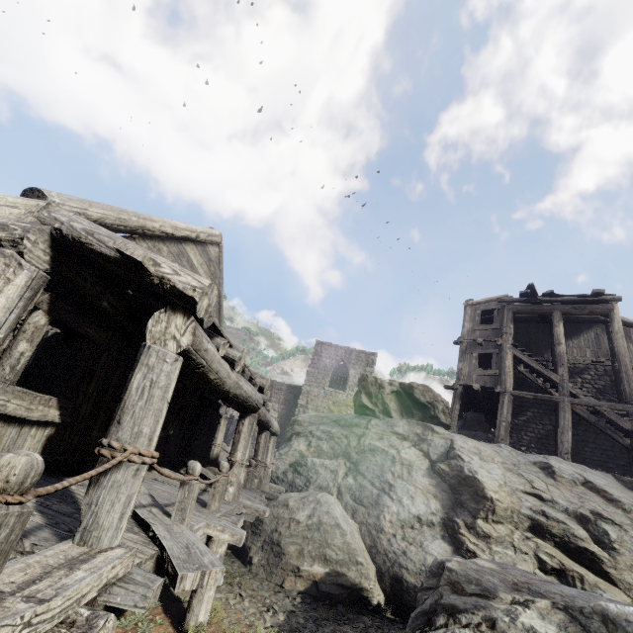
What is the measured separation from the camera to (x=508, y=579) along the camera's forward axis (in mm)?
4535

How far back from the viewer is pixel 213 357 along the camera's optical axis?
4.12 m

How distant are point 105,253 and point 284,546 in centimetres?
903

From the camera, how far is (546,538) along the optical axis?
28.8 feet

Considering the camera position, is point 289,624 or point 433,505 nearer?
point 289,624

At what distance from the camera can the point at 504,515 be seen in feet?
29.6

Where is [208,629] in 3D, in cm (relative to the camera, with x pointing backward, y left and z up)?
(-602, 206, -595)

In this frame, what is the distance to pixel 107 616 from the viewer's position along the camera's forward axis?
1986 mm

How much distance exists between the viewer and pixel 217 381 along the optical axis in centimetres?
463

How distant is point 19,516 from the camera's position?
1594mm

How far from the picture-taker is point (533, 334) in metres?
18.8

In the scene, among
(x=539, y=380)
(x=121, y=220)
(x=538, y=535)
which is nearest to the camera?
(x=121, y=220)

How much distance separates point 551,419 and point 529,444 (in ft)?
5.62

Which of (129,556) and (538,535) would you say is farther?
(538,535)

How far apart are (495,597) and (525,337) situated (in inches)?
712

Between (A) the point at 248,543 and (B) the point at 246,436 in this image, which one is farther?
(A) the point at 248,543

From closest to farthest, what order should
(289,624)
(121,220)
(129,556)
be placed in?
(129,556)
(121,220)
(289,624)

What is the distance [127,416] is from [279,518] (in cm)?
854

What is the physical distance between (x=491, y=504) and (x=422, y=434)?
10.8 ft

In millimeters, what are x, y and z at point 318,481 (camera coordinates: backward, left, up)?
(-12312, -96, -6406)

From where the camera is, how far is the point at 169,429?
7273 millimetres

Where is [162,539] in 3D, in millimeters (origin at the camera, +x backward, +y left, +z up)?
(-3271, 1590, -2305)

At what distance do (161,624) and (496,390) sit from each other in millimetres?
15920
